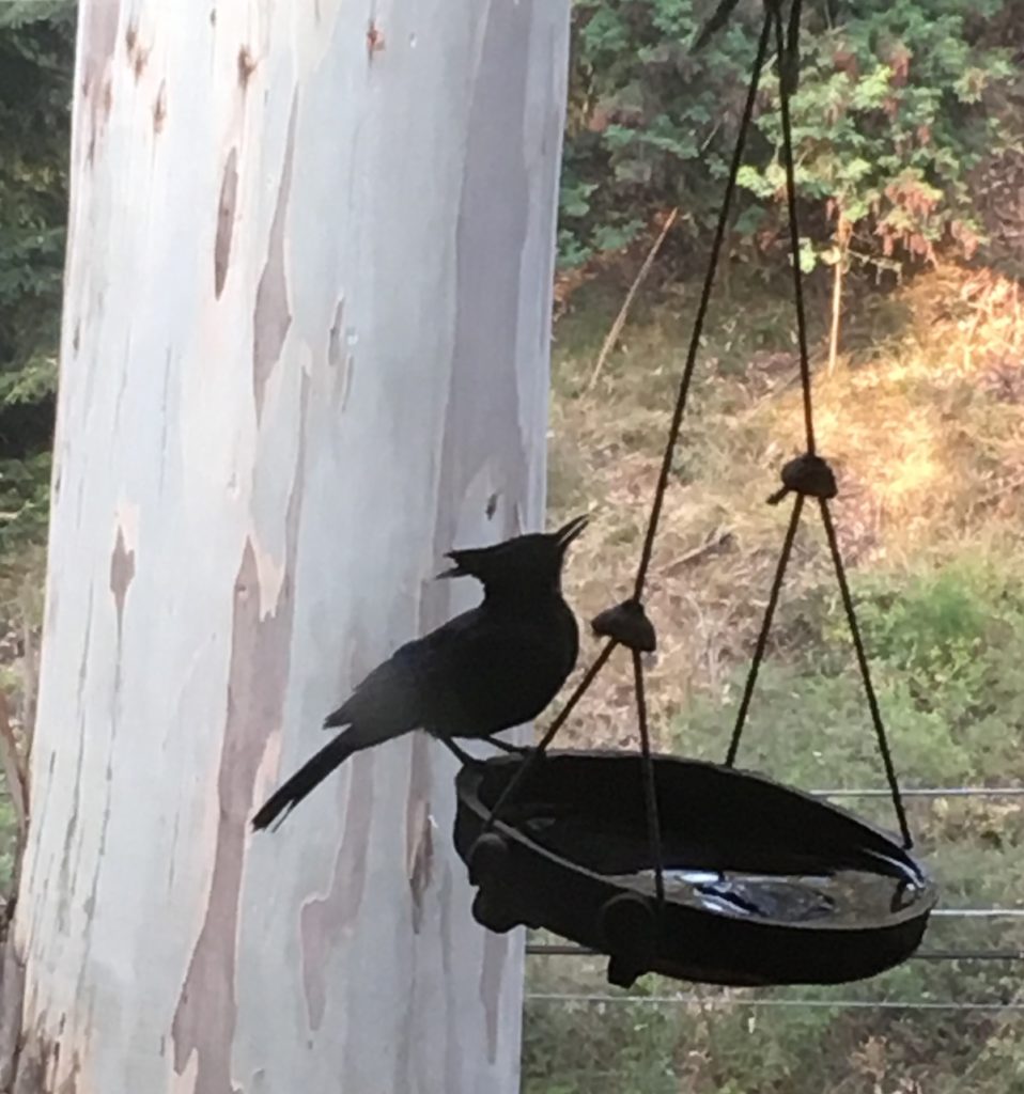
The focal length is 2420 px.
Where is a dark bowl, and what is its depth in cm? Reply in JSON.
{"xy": [714, 870], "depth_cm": 150.0}
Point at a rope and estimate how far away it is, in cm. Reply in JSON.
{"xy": [703, 311], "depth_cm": 150.8}
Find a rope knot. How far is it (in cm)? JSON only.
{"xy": [806, 480], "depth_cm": 150.1}
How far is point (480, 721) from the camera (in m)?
1.429
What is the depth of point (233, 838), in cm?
158.6
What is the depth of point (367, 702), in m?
1.441
